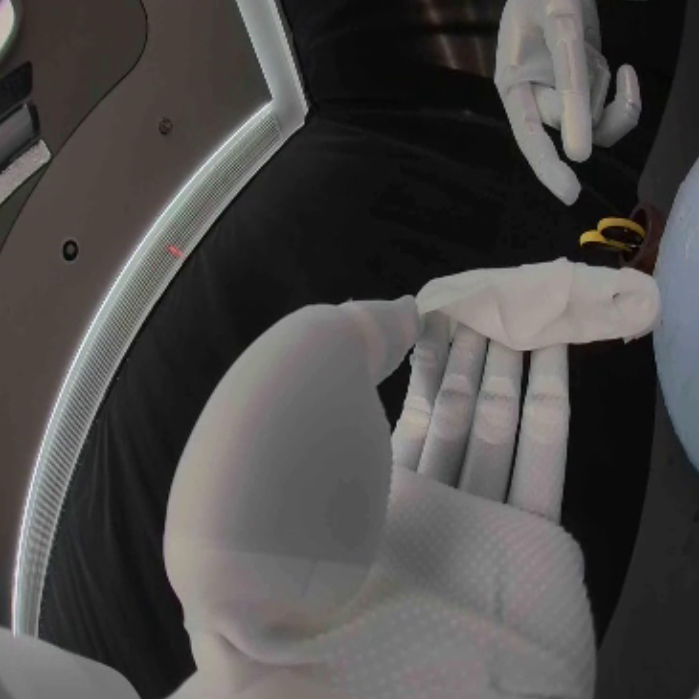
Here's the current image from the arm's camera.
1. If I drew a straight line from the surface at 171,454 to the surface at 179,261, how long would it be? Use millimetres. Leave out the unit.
818
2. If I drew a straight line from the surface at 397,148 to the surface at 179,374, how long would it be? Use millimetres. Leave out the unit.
1235
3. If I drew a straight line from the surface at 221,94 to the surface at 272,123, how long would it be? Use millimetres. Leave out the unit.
336
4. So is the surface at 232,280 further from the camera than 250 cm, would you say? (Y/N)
N.
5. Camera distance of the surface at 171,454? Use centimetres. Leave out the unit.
81.8
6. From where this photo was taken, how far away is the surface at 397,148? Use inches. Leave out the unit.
40.9
